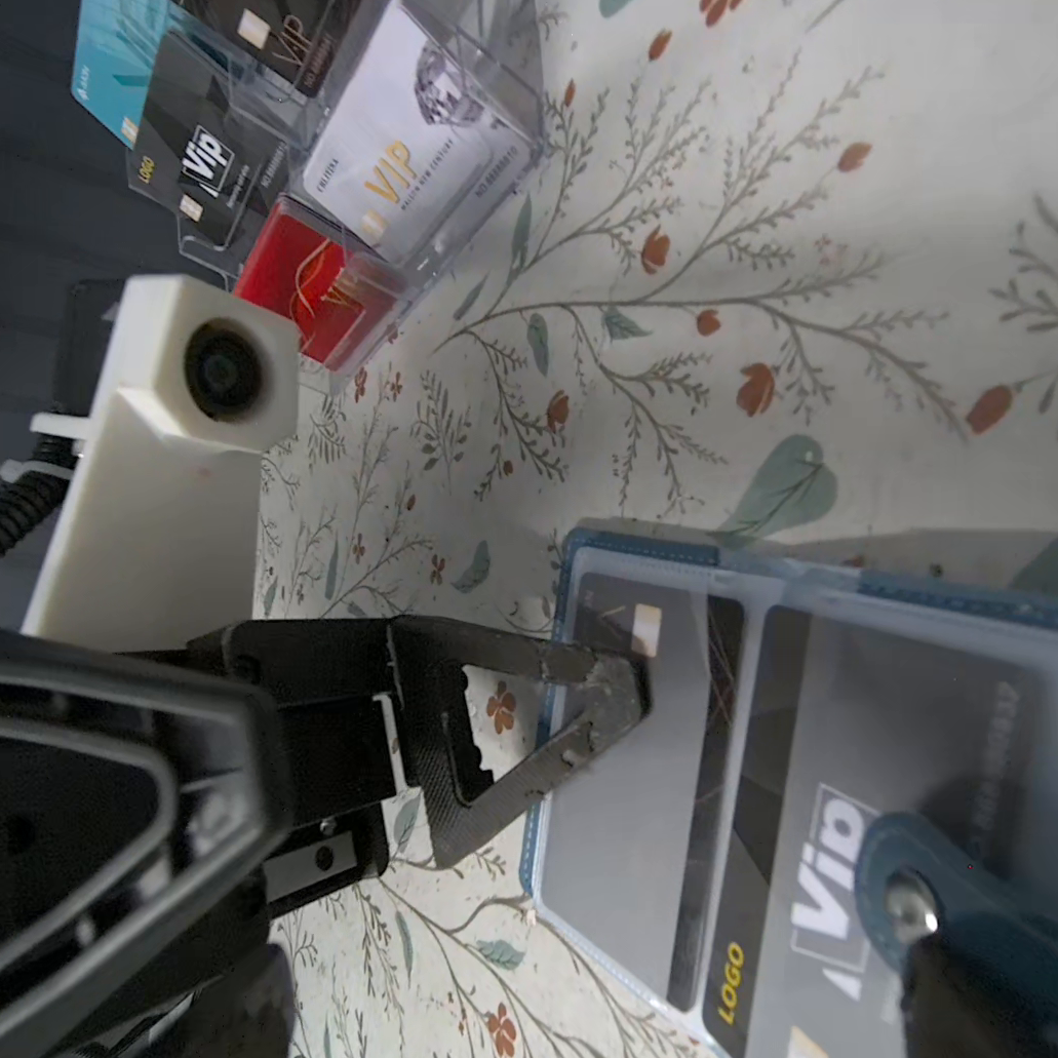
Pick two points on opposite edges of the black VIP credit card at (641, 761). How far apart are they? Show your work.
True size: about 8.6 cm
Opposite edges: (615, 961), (665, 587)
Size in the image = sqrt((665 - 615)^2 + (961 - 587)^2) = 377 px
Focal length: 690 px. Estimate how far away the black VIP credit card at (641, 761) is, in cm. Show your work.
Depth = focal length * true size / size in the image = 690 * 8.6 / 377 = 15.7 cm
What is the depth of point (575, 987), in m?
0.198
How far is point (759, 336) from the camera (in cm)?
16.1
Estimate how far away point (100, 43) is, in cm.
28.8
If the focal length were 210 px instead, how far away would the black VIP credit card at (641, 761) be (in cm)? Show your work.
Depth = focal length * true size / size in the image = 210 * 8.6 / 377 = 4.8 cm
